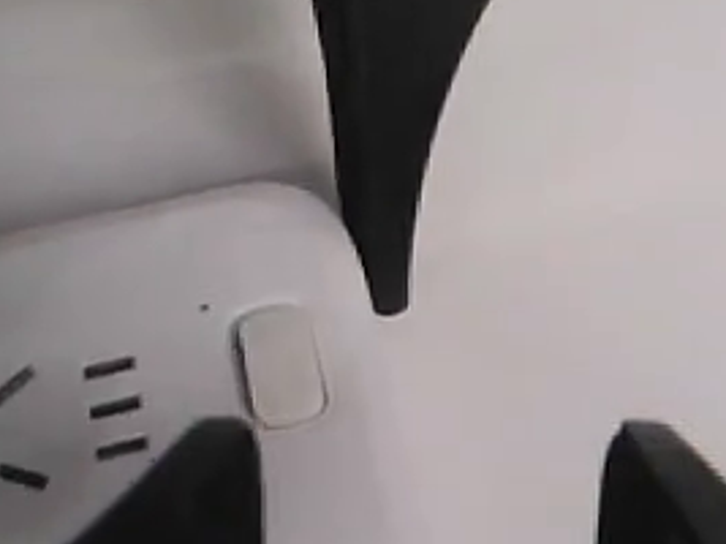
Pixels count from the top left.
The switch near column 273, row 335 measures 1.2 cm across.
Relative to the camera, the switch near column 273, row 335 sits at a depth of 20.6 cm.
